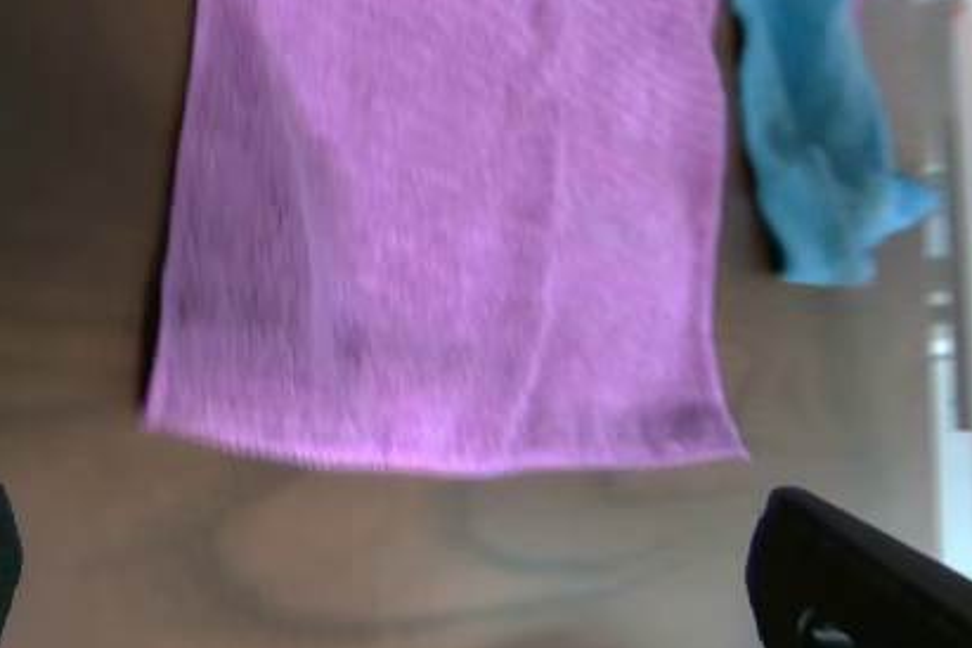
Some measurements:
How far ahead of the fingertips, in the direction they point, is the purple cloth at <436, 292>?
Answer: 13.9 centimeters
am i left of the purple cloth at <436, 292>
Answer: yes
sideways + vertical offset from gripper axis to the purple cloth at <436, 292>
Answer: right by 1.9 centimeters; down by 4.3 centimeters
